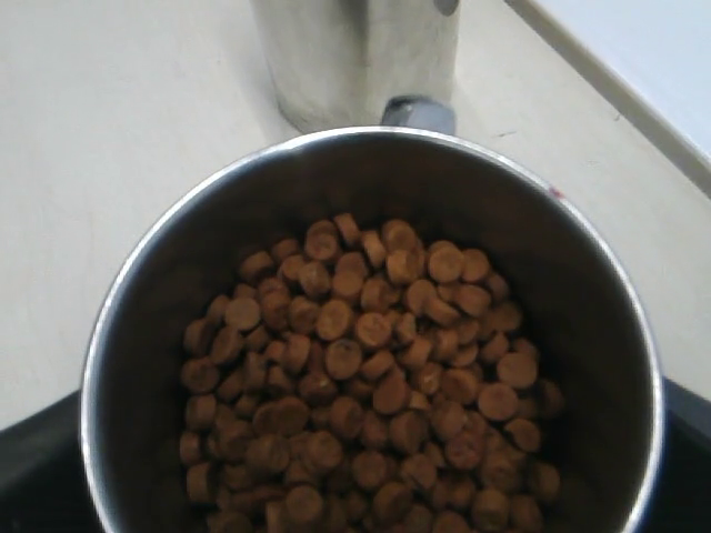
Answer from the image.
Identify whichever of point column 676, row 260 and point column 164, row 177 lies farther from the camera.
A. point column 164, row 177
B. point column 676, row 260
A
How much farther than the free mug near column 356, row 57 is the tray near column 656, row 57 from the camera?
A. 4.7 centimeters
B. 2.1 centimeters
A
Need depth of point column 131, row 106 from the camera.
A. 13.9 centimeters
B. 25.0 centimeters
B
Find the depth of point column 460, row 83.
A. 34.7 centimeters
B. 24.7 centimeters
B
Please tell me the depth of point column 40, row 176 as seen from the camera.
A. 10.7 centimeters
B. 49.8 centimeters
C. 23.1 centimeters
C
Camera-to-point column 690, row 82 range?
A. 5.4 centimeters
B. 11.3 centimeters
C. 2.6 centimeters
D. 23.5 centimeters
D
Give me the depth of point column 640, row 79.
A. 12.6 centimeters
B. 23.7 centimeters
C. 44.5 centimeters
B
